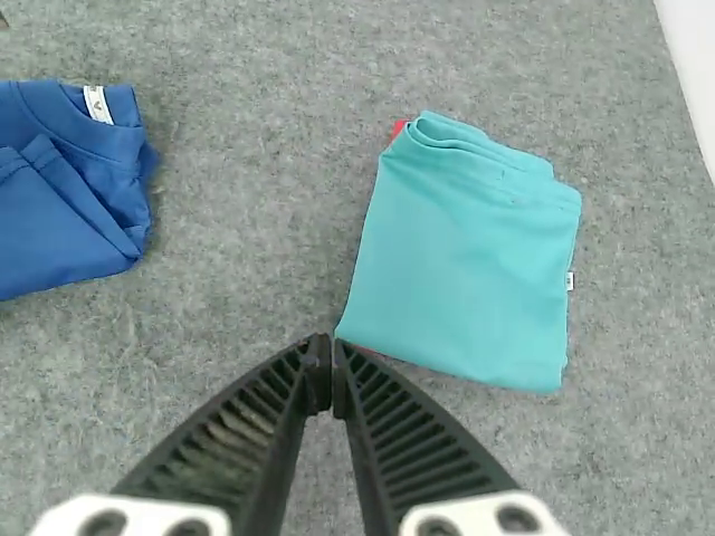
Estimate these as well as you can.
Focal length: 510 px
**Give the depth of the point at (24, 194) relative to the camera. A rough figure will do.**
277 mm

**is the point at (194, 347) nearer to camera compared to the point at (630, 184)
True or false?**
True

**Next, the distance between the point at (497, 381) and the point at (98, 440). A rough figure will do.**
229 mm

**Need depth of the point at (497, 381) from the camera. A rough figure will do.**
308 mm

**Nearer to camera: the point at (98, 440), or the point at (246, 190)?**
The point at (98, 440)

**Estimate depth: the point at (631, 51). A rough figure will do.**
466 mm

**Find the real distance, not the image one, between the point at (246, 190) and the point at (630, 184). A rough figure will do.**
317 mm

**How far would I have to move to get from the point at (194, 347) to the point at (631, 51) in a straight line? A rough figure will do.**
458 mm

